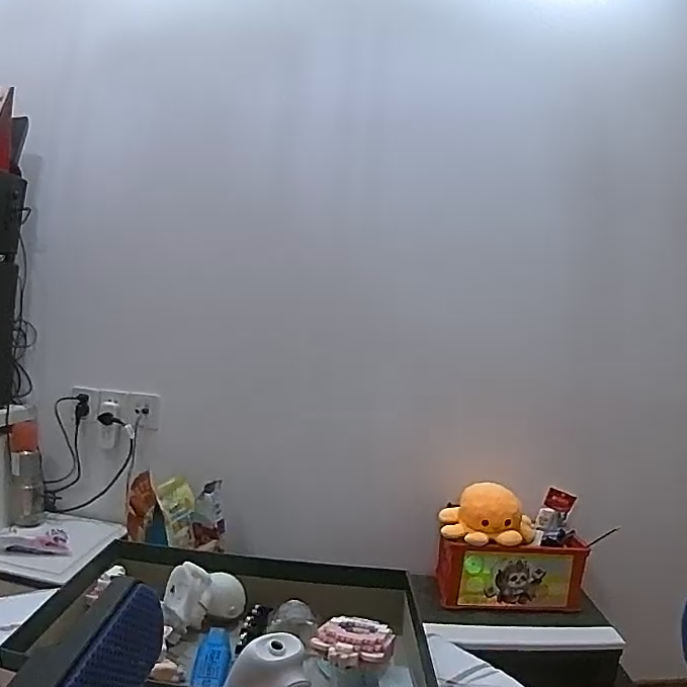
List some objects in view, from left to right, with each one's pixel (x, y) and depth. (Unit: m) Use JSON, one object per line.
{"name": "pink beaded bracelet", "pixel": [345, 641], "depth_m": 0.396}
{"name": "orange octopus plush toy", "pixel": [486, 512], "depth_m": 1.344}
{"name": "red storage box", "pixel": [522, 579], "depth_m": 1.352}

